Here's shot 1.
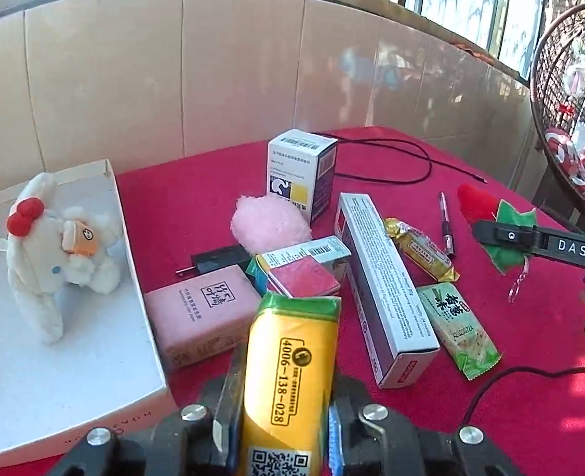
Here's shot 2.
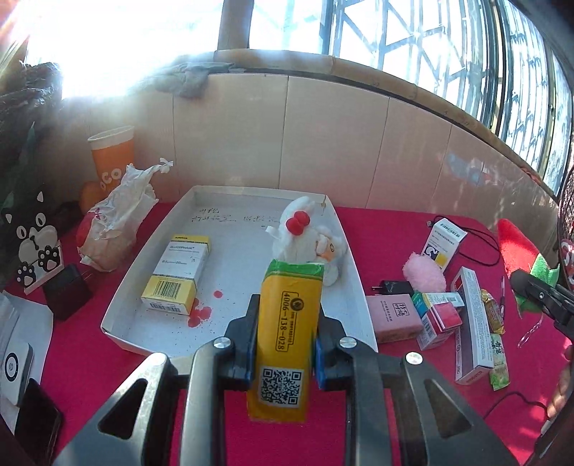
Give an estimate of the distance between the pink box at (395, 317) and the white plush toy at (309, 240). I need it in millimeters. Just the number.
125
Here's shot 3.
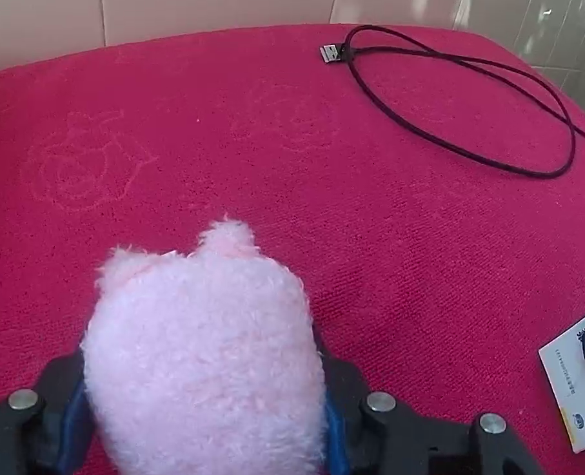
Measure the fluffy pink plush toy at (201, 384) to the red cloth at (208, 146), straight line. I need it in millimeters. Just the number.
129
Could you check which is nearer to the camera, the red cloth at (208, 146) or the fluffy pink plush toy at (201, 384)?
fluffy pink plush toy
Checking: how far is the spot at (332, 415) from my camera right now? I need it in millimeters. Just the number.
84
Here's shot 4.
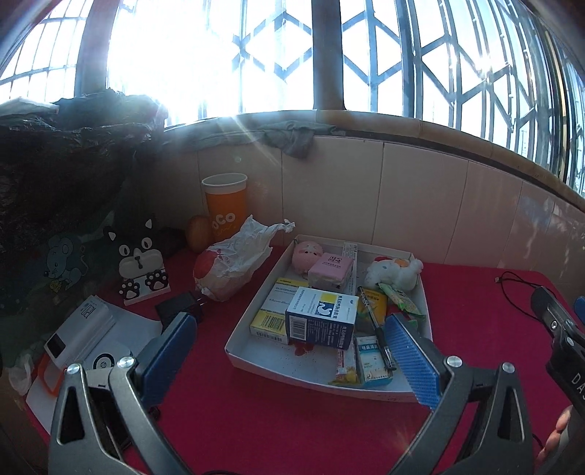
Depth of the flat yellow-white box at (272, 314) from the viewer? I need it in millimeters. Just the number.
310
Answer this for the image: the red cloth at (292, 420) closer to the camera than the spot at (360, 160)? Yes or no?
yes
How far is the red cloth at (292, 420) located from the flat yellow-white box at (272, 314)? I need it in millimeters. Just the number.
152
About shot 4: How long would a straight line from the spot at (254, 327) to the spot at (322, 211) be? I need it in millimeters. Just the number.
275
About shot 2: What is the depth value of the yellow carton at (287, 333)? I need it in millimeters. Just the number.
84
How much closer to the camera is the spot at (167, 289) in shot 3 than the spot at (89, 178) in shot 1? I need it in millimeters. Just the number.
230
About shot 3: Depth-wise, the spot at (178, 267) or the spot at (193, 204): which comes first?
spot at (178, 267)
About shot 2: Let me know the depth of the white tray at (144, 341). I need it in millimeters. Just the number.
178
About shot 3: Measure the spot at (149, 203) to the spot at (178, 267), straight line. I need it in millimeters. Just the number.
70
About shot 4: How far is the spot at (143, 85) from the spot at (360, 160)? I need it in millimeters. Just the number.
808
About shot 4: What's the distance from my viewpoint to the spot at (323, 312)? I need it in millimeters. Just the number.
248
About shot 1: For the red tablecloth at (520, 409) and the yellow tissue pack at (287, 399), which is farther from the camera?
red tablecloth
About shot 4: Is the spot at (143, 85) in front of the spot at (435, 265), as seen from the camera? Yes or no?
no
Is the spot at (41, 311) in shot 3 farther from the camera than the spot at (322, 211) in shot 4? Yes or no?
no
